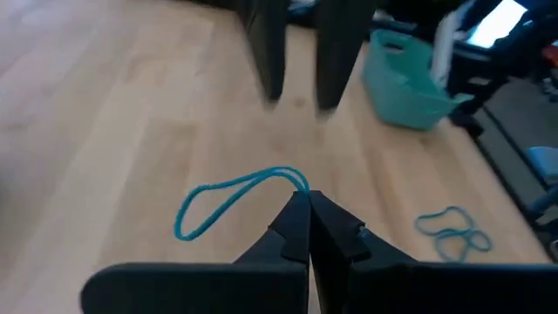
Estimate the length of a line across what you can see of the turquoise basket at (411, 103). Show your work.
True span ≈ 14.9 cm
Edges: (370, 41), (437, 122)
Span in pixels = √((437 − 370)² + (122 − 41)²) = 105 px
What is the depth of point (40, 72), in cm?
28.6
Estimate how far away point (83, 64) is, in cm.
31.0
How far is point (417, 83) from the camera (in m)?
0.447
